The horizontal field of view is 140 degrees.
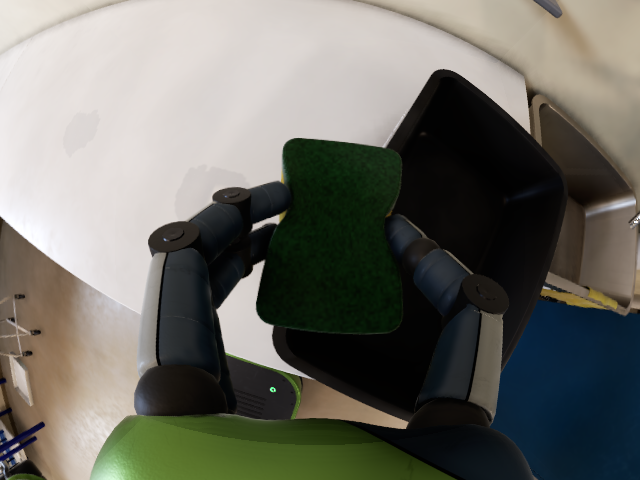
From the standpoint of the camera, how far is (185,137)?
27.7cm

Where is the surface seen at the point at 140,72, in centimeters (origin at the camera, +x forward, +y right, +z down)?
(28.2, -28.3, -26.4)

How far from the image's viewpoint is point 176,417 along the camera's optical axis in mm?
30

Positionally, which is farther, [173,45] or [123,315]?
[123,315]

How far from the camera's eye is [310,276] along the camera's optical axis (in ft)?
0.363

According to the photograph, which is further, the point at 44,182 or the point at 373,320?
the point at 44,182

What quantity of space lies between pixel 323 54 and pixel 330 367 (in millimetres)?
366

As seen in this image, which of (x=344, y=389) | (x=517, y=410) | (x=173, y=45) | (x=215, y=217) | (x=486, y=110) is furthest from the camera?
(x=517, y=410)

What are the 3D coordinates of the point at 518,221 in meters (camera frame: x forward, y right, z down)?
(0.248, 0.237, -0.022)

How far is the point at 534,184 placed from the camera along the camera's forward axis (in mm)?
232

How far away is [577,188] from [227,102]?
0.874 meters

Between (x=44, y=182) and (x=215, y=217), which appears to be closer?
(x=215, y=217)

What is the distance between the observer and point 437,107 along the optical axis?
0.786ft

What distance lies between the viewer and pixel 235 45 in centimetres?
29.0

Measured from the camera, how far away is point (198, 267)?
6.6 cm

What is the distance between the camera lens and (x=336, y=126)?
0.285m

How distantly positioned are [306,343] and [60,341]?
188.1 cm

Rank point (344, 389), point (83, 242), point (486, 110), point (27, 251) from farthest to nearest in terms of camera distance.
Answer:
point (27, 251), point (83, 242), point (486, 110), point (344, 389)

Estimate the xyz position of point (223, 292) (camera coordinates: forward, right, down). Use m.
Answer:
(0.095, -0.037, 0.020)

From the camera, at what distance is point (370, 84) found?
0.957 ft

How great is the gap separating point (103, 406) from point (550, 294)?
2.102 metres

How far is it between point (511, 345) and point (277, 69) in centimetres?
40.9

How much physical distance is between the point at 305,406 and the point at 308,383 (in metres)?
0.127
